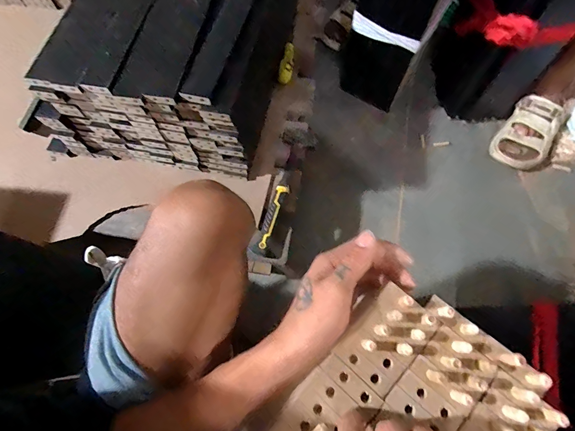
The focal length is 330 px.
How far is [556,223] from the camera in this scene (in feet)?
2.649

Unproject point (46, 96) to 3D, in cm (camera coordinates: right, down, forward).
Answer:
(-42.7, -21.1, 55.7)

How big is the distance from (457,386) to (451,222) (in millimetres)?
612

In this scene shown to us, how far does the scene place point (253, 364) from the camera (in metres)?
0.276

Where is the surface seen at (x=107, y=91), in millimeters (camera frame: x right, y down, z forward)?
(-299, -205, 526)

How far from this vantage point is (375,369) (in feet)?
0.859

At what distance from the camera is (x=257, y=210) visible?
662 mm

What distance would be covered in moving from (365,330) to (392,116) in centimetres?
73.3

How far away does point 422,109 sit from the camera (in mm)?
900

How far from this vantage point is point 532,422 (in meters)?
0.250

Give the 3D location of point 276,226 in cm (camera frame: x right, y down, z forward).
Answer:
(-2.2, 2.2, 64.2)

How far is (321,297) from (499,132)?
842 mm

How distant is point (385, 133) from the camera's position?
0.869 m

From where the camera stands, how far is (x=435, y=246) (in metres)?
0.799

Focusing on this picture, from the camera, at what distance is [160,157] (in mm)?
670

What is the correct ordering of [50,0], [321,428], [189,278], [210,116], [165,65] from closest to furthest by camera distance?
[321,428] → [189,278] → [210,116] → [165,65] → [50,0]

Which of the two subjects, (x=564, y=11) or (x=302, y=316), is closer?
(x=302, y=316)

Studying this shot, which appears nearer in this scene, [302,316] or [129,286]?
[302,316]

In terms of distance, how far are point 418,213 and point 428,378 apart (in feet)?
1.944

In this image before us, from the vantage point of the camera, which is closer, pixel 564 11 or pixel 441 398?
pixel 441 398

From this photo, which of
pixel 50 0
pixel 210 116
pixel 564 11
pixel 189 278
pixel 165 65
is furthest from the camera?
pixel 50 0

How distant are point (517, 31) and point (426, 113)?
0.288 m

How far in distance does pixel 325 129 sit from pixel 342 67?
177 millimetres
